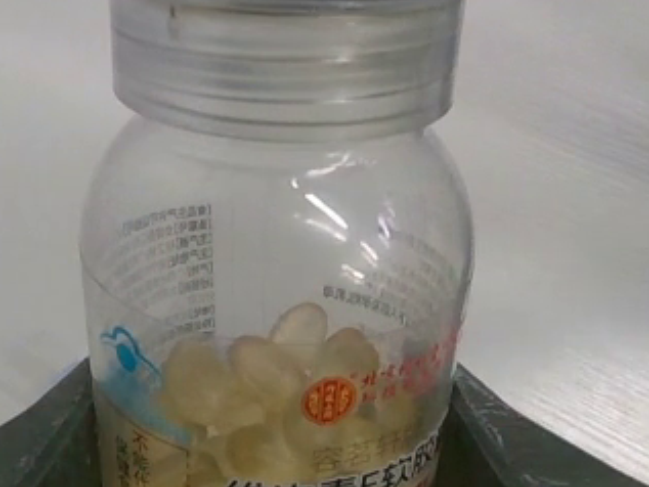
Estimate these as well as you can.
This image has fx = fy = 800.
how far away is the pill bottle at <281, 285> from the camera in this shot
Use cm. Format: JSON

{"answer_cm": 8.8}

Please identify which of the spot at pixel <523, 64> and the spot at pixel <183, 39> is nearest the camera. Format: JSON

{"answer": "spot at pixel <183, 39>"}

does the camera sit more than 95 cm from the spot at pixel <58, 37>
Format: JSON

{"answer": false}

If you measured from the camera, would the spot at pixel <291, 279> or the spot at pixel <467, 56> be closer? Format: JSON

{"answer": "spot at pixel <291, 279>"}

Please tell me the depth of the spot at pixel <150, 3> as seen from the camera. Use cm. Format: JSON

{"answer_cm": 8.2}

The spot at pixel <199, 346> is how far from the camera (cm)? Format: JSON

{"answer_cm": 9.1}

